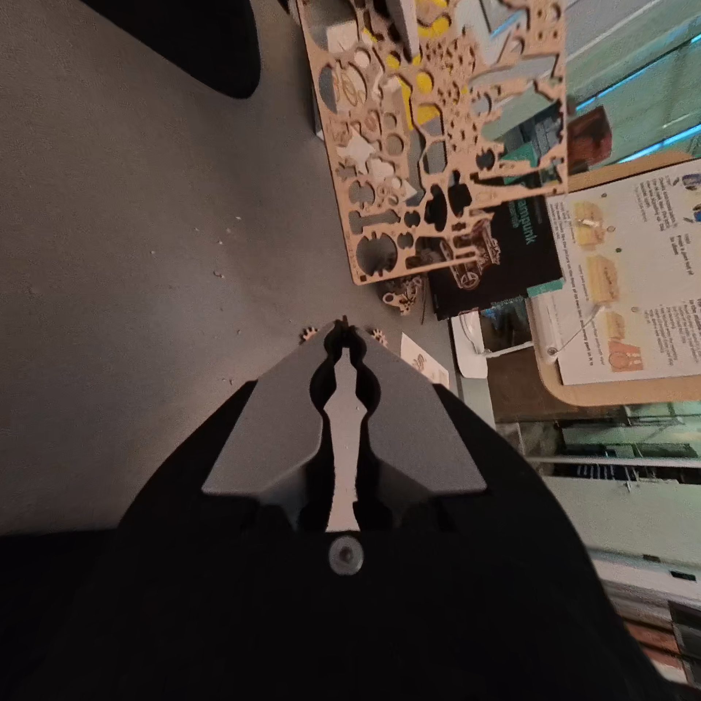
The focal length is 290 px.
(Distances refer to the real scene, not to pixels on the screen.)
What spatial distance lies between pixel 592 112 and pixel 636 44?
643 millimetres

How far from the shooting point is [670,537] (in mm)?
2914

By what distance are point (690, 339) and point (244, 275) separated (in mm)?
531

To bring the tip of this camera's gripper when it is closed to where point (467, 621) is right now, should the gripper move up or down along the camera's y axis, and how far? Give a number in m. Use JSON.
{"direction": "down", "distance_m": 0.053}

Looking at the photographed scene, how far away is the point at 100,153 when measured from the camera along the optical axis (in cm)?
16.1

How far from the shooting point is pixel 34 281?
5.22 inches

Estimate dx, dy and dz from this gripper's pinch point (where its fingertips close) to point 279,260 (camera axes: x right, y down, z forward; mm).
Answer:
(-58, -62, 93)

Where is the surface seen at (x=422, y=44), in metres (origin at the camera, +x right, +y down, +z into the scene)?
(0.044, -0.190, 0.182)

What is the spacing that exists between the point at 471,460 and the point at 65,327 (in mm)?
180

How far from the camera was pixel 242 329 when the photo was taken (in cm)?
20.7

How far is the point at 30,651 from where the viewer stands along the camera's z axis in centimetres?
10.1

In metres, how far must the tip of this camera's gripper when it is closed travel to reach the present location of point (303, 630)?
0.123

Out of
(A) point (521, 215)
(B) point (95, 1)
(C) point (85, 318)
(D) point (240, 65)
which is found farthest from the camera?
(A) point (521, 215)

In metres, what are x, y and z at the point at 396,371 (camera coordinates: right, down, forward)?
(0.016, 0.007, 0.101)

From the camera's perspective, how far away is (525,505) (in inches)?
2.41

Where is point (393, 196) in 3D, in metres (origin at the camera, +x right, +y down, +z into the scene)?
(0.030, -0.107, 0.204)

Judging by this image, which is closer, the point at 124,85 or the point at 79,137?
the point at 79,137

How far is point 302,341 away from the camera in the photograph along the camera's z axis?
0.815ft

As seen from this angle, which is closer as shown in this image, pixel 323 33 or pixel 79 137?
pixel 79 137

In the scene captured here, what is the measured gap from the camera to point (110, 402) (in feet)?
0.476

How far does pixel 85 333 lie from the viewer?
143 mm

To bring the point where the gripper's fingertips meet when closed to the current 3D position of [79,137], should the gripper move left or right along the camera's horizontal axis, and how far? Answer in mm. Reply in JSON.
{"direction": "left", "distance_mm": 142}

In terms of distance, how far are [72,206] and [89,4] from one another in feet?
0.423

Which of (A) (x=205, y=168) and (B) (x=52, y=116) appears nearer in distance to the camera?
(B) (x=52, y=116)

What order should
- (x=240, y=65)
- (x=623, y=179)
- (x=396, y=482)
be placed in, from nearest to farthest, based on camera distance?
(x=396, y=482) → (x=240, y=65) → (x=623, y=179)

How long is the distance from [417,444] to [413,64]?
23.1 cm

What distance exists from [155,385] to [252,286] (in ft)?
0.313
